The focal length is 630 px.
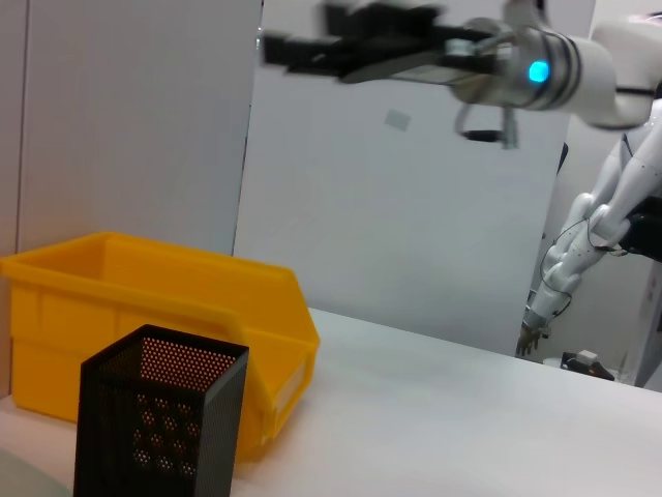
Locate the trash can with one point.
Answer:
[156,291]

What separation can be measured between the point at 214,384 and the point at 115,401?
0.174 feet

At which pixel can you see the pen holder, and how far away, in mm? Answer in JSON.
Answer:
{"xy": [160, 425], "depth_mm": 333}

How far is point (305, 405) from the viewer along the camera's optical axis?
562 millimetres

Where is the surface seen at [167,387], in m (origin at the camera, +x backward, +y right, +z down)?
(-0.328, -0.081, 0.071)

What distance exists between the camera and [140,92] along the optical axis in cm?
59.0

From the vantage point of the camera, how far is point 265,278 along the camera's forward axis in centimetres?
54.0

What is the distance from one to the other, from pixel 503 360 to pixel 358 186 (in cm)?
27.9

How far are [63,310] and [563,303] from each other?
1676 millimetres

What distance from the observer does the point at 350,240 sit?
0.83 metres

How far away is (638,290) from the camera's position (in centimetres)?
235.5

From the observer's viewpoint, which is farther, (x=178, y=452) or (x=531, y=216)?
(x=531, y=216)

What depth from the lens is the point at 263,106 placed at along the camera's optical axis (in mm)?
822

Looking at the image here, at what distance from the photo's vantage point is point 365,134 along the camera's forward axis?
802mm

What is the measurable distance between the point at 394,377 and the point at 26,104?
1.371 ft

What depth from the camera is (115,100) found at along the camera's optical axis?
1.828 feet

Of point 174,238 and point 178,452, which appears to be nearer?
point 178,452

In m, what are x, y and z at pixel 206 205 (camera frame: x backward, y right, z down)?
(-0.763, -0.142, -0.055)

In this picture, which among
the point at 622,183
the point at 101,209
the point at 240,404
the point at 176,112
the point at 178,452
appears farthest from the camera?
the point at 622,183
